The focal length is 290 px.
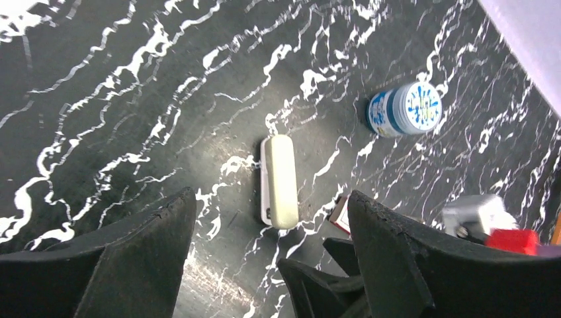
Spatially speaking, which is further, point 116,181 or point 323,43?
point 323,43

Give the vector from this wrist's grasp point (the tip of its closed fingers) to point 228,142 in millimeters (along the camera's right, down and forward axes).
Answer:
(-53, -41, 188)

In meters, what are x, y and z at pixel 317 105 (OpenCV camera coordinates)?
(0.055, -0.075, 0.379)

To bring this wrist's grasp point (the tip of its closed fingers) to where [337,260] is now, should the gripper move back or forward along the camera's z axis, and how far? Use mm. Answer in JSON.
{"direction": "forward", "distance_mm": 160}

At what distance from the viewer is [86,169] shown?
0.287 m

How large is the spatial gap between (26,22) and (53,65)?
0.044 meters

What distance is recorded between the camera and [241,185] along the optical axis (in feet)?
1.124

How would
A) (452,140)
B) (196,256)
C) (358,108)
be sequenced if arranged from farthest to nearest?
(452,140) > (358,108) > (196,256)

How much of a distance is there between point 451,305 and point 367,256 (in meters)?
0.054

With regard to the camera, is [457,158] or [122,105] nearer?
[122,105]

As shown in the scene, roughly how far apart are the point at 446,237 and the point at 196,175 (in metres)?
0.277

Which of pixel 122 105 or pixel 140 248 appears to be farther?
pixel 122 105

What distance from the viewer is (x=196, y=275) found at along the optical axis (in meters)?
0.324

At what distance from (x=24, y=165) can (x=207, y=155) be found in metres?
0.172

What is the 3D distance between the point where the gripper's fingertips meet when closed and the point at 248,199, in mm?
200

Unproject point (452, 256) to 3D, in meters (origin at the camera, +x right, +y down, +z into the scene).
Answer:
(0.040, 0.022, 0.065)

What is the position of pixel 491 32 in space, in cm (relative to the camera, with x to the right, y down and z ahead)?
(38.6, -23.1, 50.4)

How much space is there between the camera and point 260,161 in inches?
13.85

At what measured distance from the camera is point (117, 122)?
297 millimetres

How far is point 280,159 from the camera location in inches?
12.39

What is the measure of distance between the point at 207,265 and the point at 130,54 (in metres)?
0.247

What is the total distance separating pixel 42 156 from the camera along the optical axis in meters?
0.274

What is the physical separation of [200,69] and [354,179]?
0.808 ft

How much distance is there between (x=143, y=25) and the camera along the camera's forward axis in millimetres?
306

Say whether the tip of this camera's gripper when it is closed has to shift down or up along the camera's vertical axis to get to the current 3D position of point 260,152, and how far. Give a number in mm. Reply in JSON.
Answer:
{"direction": "up", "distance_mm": 29}

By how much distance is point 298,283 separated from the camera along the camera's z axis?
0.818 ft

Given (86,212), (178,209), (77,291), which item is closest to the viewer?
(77,291)
